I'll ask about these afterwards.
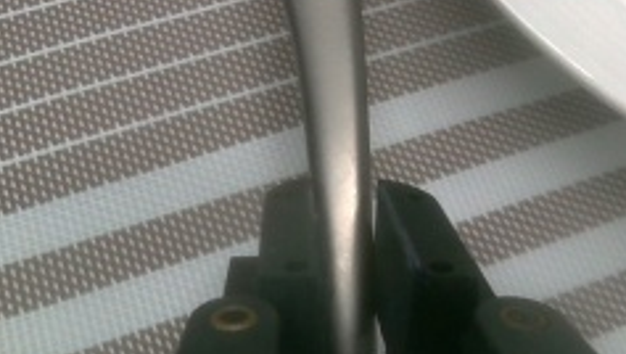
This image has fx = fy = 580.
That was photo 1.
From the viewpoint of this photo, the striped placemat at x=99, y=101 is 13.4 cm away.
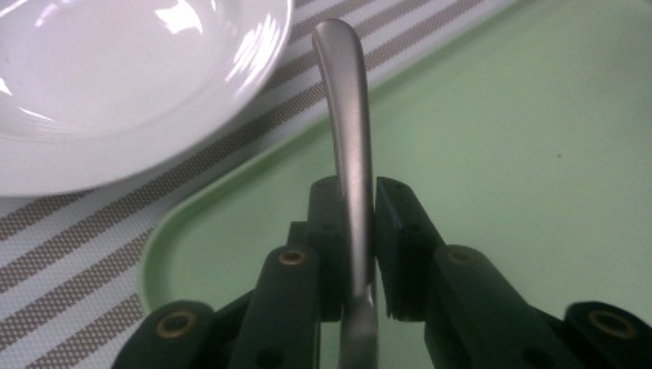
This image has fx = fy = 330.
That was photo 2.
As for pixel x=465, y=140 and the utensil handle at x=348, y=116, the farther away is pixel x=465, y=140.
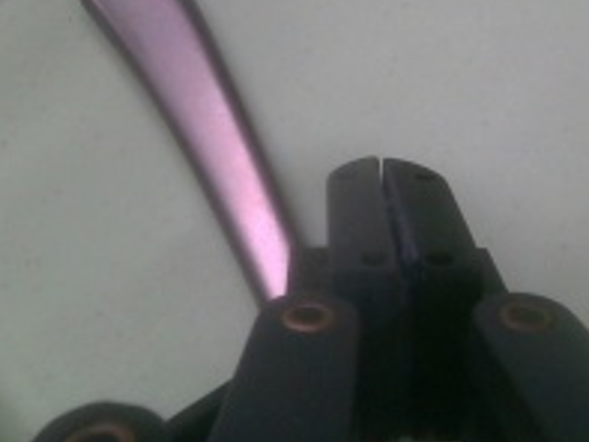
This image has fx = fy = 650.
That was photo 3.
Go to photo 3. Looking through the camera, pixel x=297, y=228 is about 11.0 cm away.
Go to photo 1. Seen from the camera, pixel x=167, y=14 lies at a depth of 14.3 cm.
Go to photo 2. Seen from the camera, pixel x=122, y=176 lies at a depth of 13.1 cm.
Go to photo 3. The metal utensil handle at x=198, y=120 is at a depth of 11.8 cm.
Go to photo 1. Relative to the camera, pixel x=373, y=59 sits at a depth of 14.5 cm.
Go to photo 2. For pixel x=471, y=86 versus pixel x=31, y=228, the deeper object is pixel x=471, y=86.
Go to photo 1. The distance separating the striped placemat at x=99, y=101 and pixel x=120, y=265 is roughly 4.0 cm.
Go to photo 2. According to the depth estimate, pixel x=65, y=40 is 18.8 cm from the camera.
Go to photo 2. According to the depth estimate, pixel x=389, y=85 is 18.6 cm from the camera.
